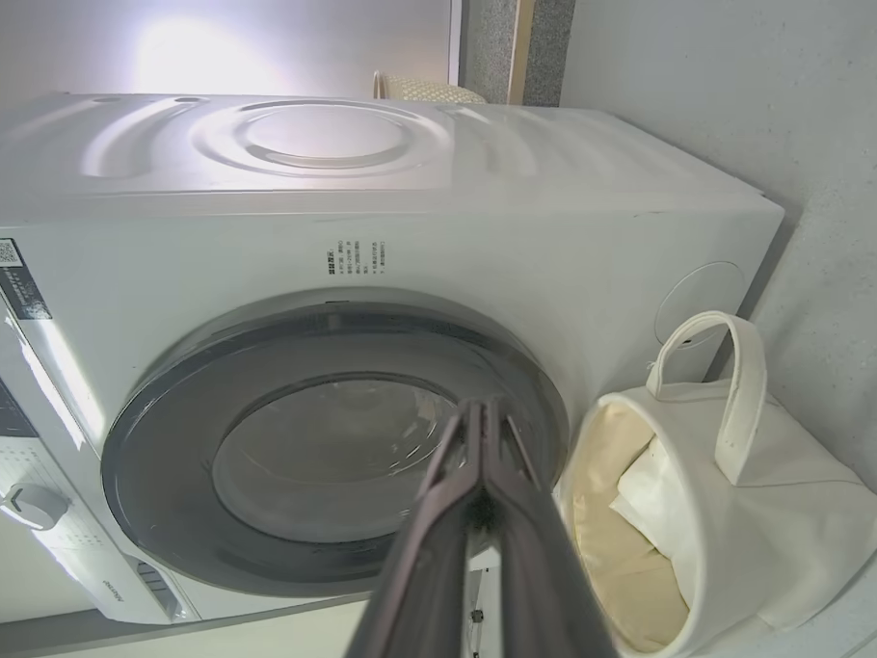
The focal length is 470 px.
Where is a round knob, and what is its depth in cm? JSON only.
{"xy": [32, 504], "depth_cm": 48.8}
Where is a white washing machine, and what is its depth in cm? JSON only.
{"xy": [207, 285], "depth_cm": 37.9}
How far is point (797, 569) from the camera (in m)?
0.410
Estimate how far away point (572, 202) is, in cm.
43.0
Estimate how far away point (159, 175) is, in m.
0.370
